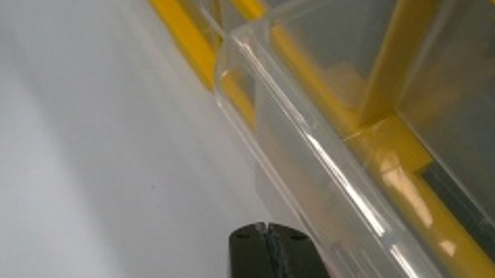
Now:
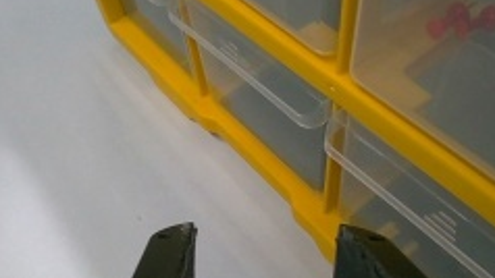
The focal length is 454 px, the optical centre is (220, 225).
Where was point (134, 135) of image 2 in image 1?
[154, 98]
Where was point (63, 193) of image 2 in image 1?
[83, 149]
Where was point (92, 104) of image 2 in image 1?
[115, 56]
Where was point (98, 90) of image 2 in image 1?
[122, 40]
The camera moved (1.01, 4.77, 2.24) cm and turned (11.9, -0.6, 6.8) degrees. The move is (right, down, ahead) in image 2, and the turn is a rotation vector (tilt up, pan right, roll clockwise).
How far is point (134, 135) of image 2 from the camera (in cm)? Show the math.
In image 1: (154, 98)
Lens distortion: small
With the camera's turn undone = (154, 98) rotated by (-11.9, 0.6, -6.8) degrees = (152, 203)
Disparity in y = 203 - 135 = 68 px
Pixels from centre = 203 - 225 = -22 px
Depth = (focal length × move down - pixels from centre × move ahead) / disparity = (454 × 4.77 - (-22) × 2.24) / 68 = (2165.58 - (-49.28)) / 68 = 2214.86 / 68 = 32.6 cm
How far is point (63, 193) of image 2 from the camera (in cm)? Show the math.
In image 1: (83, 149)
Lens distortion: small
With the camera's turn undone = (83, 149) rotated by (-11.9, 0.6, -6.8) degrees = (87, 260)
Disparity in y = 260 - 193 = 67 px
Pixels from centre = 260 - 225 = 35 px
Depth = (focal length × move down - pixels from centre × move ahead) / disparity = (454 × 4.77 - 35 × 2.24) / 67 = (2165.58 - 78.4) / 67 = 2087.18 / 67 = 31.2 cm
